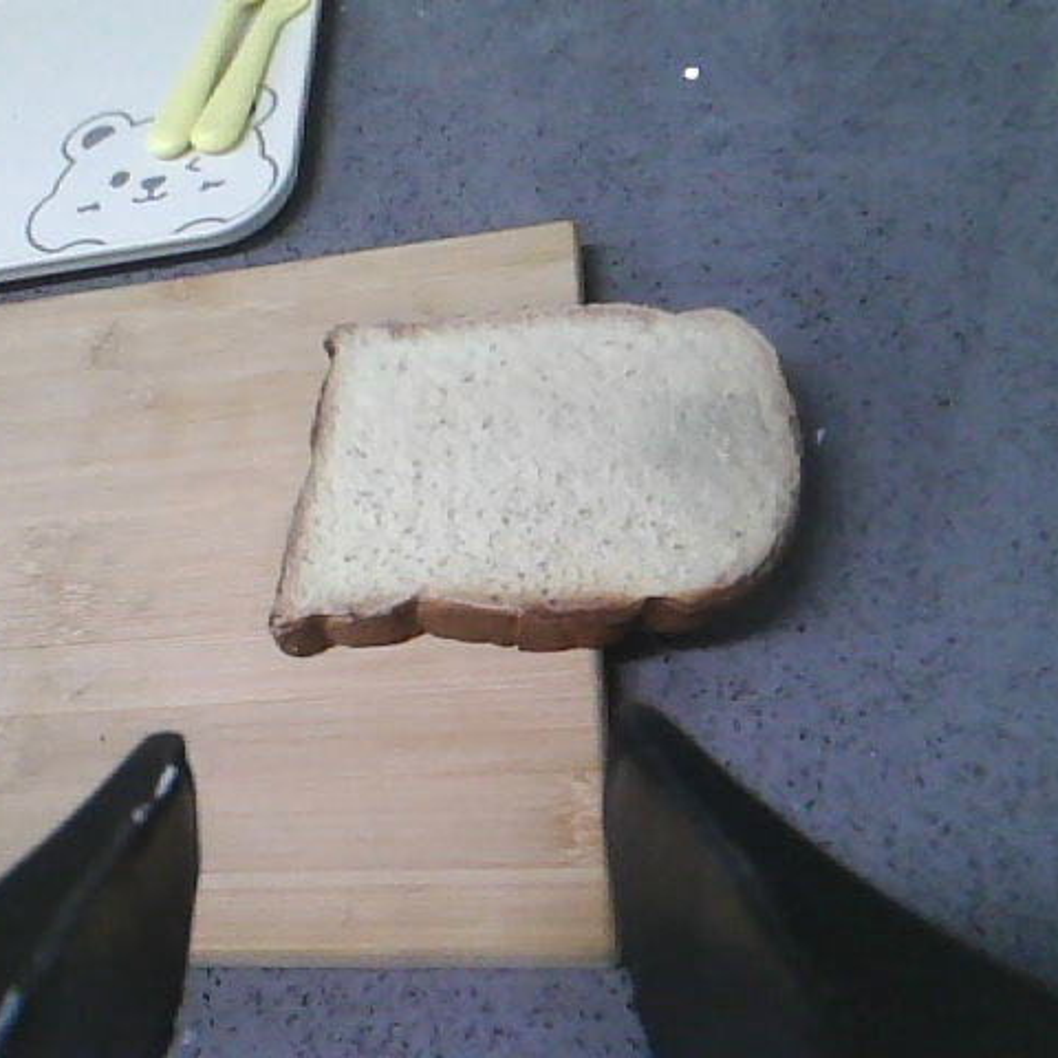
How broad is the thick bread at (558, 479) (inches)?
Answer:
Approximately 5.3in
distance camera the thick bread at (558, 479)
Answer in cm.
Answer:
Approximately 29.5cm
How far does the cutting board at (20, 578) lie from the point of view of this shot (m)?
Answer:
Approximately 0.345m
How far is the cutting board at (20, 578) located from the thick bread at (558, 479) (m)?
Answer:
Approximately 0.173m
